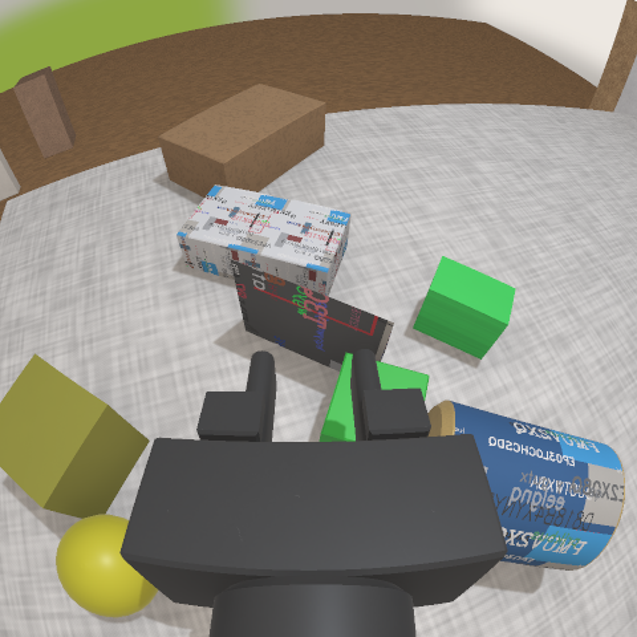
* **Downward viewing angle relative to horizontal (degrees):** 57 degrees
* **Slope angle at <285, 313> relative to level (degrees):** 90 degrees
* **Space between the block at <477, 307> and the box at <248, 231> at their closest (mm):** 65 mm
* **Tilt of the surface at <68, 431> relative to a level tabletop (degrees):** 0 degrees
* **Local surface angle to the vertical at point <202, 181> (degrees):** 0 degrees
